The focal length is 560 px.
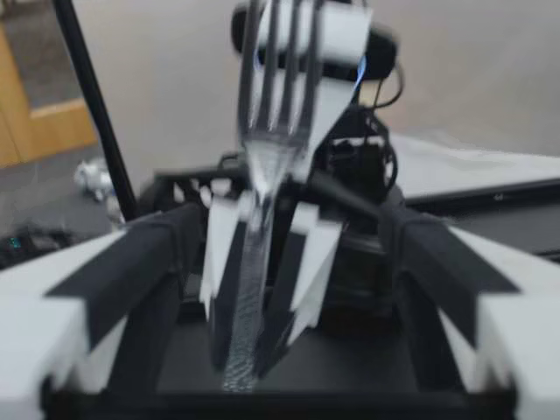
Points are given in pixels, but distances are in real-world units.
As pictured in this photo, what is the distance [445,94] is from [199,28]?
1.315 ft

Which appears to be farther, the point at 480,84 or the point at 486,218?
the point at 480,84

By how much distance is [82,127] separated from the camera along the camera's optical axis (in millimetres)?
3632

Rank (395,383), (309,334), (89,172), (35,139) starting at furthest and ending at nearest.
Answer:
(35,139) > (89,172) > (309,334) > (395,383)

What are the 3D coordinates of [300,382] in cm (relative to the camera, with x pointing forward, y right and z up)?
(53.8, 2.2, -15.9)

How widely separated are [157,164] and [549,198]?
55.0 centimetres

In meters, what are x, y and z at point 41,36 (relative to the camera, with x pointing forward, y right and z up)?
(5.373, -2.277, 1.756)

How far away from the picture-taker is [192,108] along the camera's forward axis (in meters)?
0.795

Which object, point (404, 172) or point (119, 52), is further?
point (404, 172)

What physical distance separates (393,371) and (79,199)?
2.533m

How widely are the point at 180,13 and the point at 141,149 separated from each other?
0.195 meters

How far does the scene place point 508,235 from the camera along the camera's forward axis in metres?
0.693

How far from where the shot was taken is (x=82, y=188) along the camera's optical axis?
9.568ft

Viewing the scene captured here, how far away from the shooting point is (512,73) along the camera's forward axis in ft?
2.717

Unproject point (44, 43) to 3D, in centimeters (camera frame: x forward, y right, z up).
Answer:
(539.4, -226.1, 169.5)

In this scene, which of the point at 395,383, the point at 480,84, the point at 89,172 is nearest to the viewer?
the point at 395,383

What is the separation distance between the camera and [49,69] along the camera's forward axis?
5465 mm

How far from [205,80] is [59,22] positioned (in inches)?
7.77

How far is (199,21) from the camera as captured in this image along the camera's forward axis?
733 millimetres

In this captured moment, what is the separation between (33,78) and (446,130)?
5.360 metres

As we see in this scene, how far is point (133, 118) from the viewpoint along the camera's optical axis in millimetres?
772

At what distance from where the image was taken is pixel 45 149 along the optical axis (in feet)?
11.640

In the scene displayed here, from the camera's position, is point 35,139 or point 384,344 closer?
point 384,344
